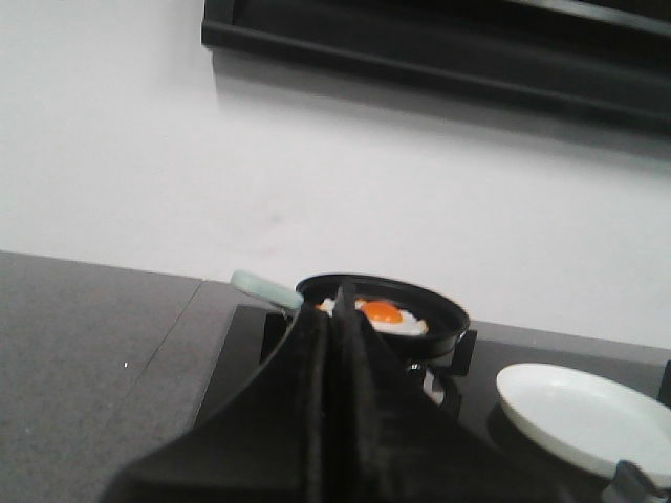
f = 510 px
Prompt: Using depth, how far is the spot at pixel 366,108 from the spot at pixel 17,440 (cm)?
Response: 55.0

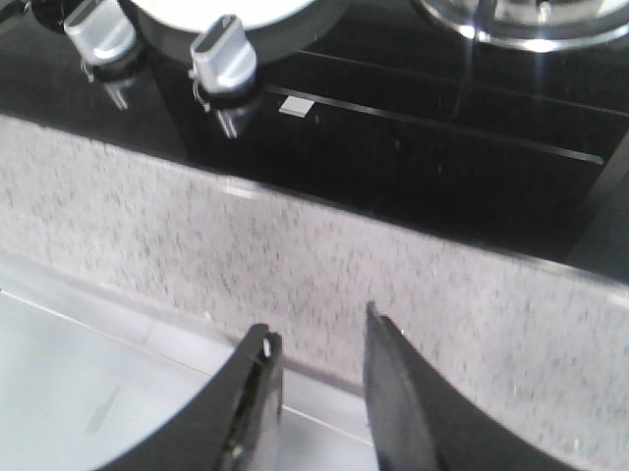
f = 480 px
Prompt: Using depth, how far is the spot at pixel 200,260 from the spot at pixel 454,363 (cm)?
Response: 14.4

